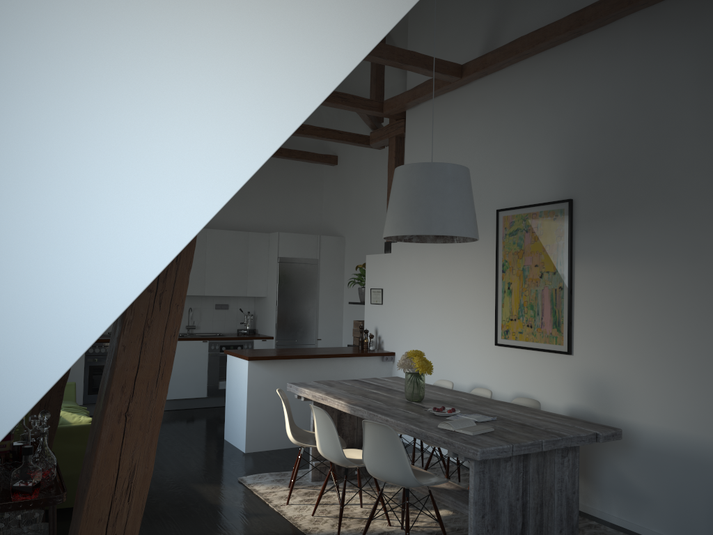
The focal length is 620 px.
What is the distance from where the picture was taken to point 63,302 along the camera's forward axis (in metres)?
1.05

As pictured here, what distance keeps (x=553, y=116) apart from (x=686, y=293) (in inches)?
70.1

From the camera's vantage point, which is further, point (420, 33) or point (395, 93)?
point (395, 93)

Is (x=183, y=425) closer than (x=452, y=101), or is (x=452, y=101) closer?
(x=452, y=101)

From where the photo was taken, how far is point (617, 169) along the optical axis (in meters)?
4.39

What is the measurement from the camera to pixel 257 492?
4.70 m

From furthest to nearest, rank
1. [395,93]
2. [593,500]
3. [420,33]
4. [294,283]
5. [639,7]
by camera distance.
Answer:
[294,283] > [395,93] > [420,33] > [593,500] > [639,7]

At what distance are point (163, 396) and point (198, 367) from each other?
6538mm

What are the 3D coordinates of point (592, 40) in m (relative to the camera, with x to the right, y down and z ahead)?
(1.77, -1.70, 4.62)

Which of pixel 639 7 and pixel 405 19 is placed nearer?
pixel 639 7

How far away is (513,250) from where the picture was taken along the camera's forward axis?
5.20 meters

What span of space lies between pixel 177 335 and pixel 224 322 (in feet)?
24.2

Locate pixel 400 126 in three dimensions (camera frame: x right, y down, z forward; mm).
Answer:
(482, -1562, 6842)

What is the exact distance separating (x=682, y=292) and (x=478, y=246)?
1.98 metres

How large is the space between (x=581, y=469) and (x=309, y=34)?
4185mm

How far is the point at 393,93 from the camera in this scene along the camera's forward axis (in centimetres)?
813

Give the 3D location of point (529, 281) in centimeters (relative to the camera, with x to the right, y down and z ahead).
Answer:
(141, 12, 503)

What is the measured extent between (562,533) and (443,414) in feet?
3.17

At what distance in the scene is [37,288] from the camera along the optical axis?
40.5 inches

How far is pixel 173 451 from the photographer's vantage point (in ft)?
19.2

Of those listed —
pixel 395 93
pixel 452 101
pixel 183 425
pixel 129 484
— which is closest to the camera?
pixel 129 484

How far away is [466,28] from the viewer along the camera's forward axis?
5896 millimetres

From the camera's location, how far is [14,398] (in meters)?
1.01
